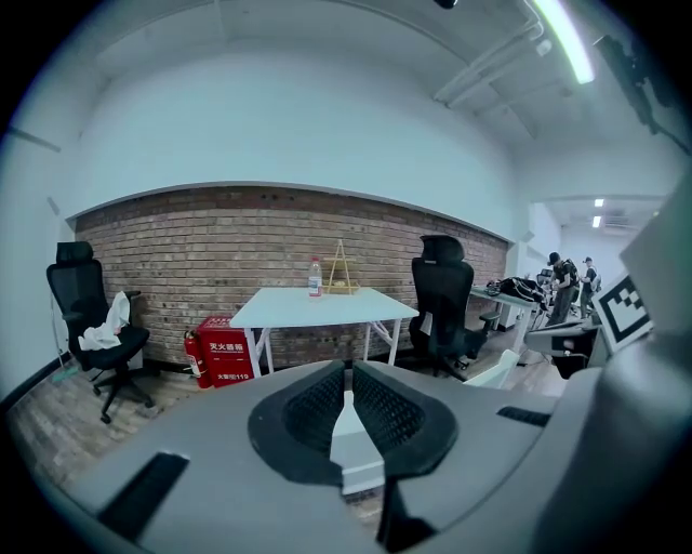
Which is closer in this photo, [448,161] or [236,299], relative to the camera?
[236,299]

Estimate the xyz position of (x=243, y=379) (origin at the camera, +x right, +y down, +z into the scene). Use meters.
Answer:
(-0.713, 0.684, 0.911)

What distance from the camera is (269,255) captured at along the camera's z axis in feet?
3.423

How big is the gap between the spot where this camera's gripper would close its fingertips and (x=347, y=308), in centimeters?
64.9

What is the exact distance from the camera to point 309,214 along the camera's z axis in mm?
1081

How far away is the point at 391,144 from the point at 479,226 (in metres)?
1.275

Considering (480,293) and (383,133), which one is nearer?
(383,133)

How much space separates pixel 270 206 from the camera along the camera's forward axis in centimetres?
99.4

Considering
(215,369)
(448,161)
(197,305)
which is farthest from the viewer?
(448,161)

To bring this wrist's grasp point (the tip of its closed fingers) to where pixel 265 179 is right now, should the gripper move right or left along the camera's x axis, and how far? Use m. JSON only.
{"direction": "left", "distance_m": 0.507}

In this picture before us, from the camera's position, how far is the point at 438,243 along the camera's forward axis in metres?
0.916

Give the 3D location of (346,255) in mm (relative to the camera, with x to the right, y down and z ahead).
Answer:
(-10, -176, 1205)

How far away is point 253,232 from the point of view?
0.987 meters

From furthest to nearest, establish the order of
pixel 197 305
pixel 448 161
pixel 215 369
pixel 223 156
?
pixel 448 161, pixel 197 305, pixel 215 369, pixel 223 156

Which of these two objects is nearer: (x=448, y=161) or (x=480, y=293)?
(x=448, y=161)

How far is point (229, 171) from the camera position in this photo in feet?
2.500

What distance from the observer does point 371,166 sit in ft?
3.344

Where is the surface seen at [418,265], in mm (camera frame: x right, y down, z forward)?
(513, -101, 1127)

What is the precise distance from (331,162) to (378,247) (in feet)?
2.314

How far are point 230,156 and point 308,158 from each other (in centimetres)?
49.7

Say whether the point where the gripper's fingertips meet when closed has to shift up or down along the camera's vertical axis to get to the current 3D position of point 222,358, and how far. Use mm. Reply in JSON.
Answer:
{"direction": "down", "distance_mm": 460}

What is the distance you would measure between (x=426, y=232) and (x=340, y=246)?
866 millimetres

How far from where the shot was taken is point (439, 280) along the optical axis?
0.958m

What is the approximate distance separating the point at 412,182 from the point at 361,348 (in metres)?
1.453

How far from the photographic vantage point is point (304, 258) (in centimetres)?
111.7

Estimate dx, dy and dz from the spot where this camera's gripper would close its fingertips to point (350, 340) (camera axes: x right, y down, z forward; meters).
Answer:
(0.017, 0.457, 1.216)

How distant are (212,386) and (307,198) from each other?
5.086 feet
